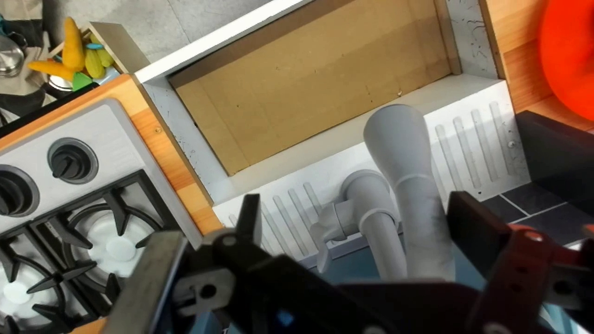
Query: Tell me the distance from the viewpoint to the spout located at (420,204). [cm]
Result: 16.1 cm
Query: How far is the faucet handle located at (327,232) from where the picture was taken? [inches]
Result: 12.6 in
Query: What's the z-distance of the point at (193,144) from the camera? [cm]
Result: 40.9 cm
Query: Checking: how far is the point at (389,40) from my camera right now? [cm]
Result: 40.8 cm
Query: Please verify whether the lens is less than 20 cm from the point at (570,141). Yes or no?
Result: no
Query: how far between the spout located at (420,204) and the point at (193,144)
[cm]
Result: 31.1 cm
